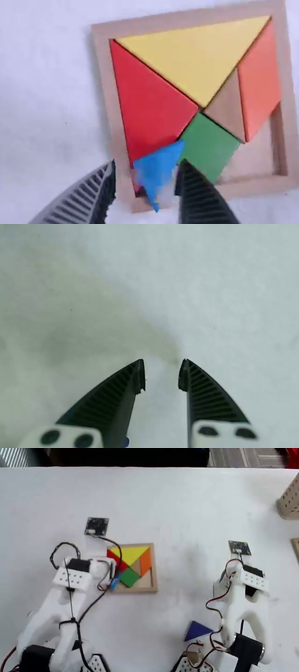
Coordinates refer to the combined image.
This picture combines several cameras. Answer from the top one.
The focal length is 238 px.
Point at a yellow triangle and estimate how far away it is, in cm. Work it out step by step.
Location: (193, 58)
Edges: (192, 27), (204, 107)
Span in the image = sqrt((204 - 192)^2 + (107 - 27)^2) = 81 px
Real span ≈ 4.9 cm
Distance = focal length * real span / span in the image = 238 * 4.9 / 81 = 14.4 cm
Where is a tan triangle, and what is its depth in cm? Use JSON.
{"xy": [227, 108], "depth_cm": 15.1}
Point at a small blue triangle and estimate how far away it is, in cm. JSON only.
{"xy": [158, 169], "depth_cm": 13.6}
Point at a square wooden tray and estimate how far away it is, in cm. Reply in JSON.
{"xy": [110, 95], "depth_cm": 14.9}
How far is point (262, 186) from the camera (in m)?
0.159
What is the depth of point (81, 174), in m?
0.162
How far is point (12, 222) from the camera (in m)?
0.163
